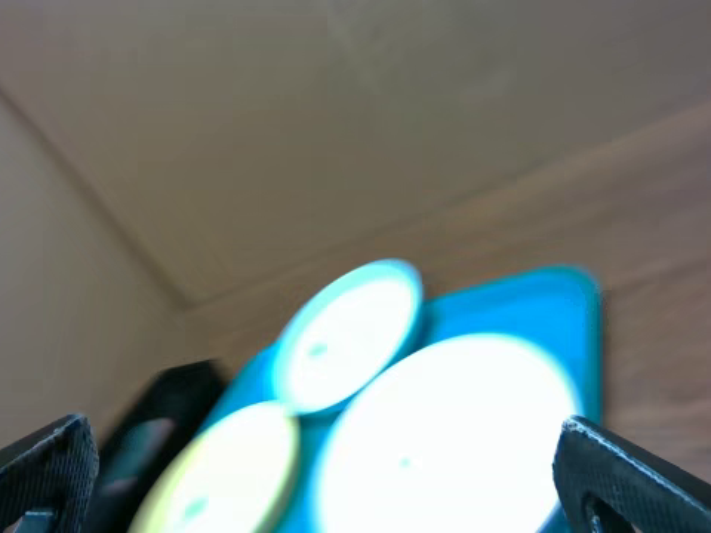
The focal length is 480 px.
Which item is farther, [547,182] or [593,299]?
[547,182]

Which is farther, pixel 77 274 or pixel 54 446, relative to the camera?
pixel 77 274

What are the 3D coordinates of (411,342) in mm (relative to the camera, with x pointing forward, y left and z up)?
(432, -48, -68)

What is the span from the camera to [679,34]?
47.8 centimetres

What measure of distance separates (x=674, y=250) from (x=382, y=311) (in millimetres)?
259

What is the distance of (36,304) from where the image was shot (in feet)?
2.995

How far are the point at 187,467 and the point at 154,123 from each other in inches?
22.96

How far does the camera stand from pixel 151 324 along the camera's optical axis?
1.091 metres

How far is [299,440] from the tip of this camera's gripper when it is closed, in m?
0.368

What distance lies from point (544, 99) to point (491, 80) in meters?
0.064

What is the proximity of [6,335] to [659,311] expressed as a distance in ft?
3.335

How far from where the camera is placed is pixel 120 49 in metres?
0.741

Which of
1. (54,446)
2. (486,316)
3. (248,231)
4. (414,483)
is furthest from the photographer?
(248,231)

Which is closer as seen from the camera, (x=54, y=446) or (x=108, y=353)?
(x=54, y=446)

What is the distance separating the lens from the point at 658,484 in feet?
0.227

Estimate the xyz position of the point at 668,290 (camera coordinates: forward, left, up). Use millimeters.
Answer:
(334, -209, -16)

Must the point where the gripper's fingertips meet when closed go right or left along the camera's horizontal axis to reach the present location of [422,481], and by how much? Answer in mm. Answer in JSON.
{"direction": "right", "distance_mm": 50}

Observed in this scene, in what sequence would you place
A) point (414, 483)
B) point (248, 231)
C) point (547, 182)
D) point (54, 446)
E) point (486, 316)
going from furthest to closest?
point (248, 231) > point (547, 182) > point (486, 316) > point (414, 483) > point (54, 446)

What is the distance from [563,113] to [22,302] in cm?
98.0

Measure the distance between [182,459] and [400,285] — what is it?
0.970 feet

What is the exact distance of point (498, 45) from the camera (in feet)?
1.773

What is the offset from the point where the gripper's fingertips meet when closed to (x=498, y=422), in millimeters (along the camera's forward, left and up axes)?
(223, -99, -67)

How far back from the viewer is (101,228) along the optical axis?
105.2 cm

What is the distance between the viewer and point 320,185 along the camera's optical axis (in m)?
0.754

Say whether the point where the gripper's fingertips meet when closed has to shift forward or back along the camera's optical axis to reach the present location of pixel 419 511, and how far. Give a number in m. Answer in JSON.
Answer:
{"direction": "forward", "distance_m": 0.204}

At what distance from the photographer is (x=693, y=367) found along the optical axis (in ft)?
0.921

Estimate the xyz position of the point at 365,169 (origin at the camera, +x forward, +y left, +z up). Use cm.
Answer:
(70.4, -1.3, 14.2)
